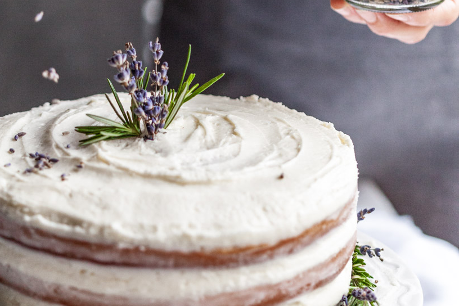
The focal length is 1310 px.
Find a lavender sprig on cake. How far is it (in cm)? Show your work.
Pixel: (142, 97)
Edges: (81, 144), (191, 50)
Size in the image = sqrt((191 - 81)^2 + (144 - 50)^2) = 145 px
True size ≈ 8.2 cm
Depth = focal length * true size / size in the image = 1310 * 8.2 / 145 = 74.1 cm
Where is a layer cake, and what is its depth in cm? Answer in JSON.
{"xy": [156, 221], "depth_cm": 66.0}
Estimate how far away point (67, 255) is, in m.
0.670
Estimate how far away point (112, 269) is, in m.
0.664
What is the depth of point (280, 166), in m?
0.706
